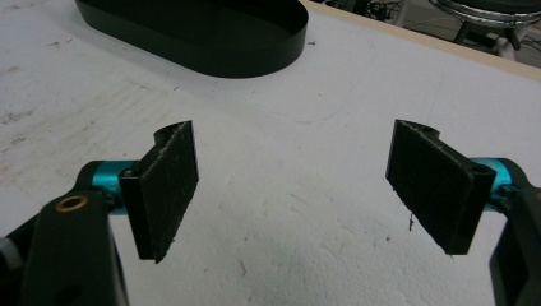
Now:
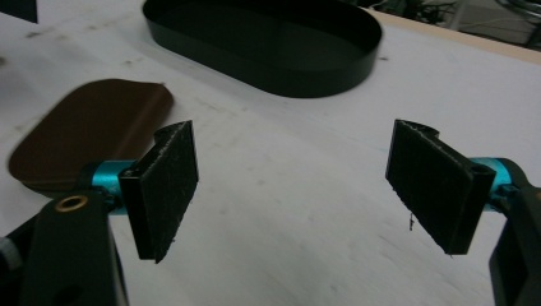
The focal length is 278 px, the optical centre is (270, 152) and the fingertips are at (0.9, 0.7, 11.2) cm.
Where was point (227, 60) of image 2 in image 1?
[159, 41]
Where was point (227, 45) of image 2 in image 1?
[163, 28]
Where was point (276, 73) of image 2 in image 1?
[205, 53]
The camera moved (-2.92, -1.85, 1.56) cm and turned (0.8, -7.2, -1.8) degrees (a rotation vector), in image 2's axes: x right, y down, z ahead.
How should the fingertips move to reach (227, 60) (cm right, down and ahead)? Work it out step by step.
Match in image 1: (159, 41)
Lens distortion: small
With the camera's turn undone = (159, 41) rotated by (-0.8, 7.2, 1.8) degrees = (201, 47)
Shift in x = 201 - 227 = -26 px
Pixels from centre = 201 - 270 = -69 px
Depth = (focal length · move right - pixels from centre · move ahead) / shift = (278 · (-2.92) - (-69) · 1.56) / (-26) = (-811.76 - (-107.64)) / (-26) = -704.12 / (-26) = 27.1 cm
Right of the camera = (x - centre x) · depth / focal length = (227 - 270) · 27.1 / 278 = -4.2 cm
Down from the camera = (y - centre y) · depth / focal length = (60 - 152) · 27.1 / 278 = -9.0 cm
From the fingertips = (right, down, depth) - fingertips = (-4.2, -9.0, 27.1) - (0.9, 0.7, 11.2) = (-5.1, -9.7, 15.9) cm
Would the fingertips close on that exact spot? no
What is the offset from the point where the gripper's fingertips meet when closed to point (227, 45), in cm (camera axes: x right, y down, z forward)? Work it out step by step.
Match in image 1: (163, 28)
Lens distortion: small, but the parallax is too slight for a reliable depth
Depth ≈ 32.5 cm
Right of the camera = (x - centre x) · depth / focal length = (227 - 270) · 32.5 / 278 = -5.0 cm
Down from the camera = (y - centre y) · depth / focal length = (45 - 152) · 32.5 / 278 = -12.5 cm
From the fingertips = (right, down, depth) - fingertips = (-5.0, -12.5, 32.5) - (0.9, 0.7, 11.2) = (-5.9, -13.2, 21.3) cm
Would the fingertips close on that exact spot? no
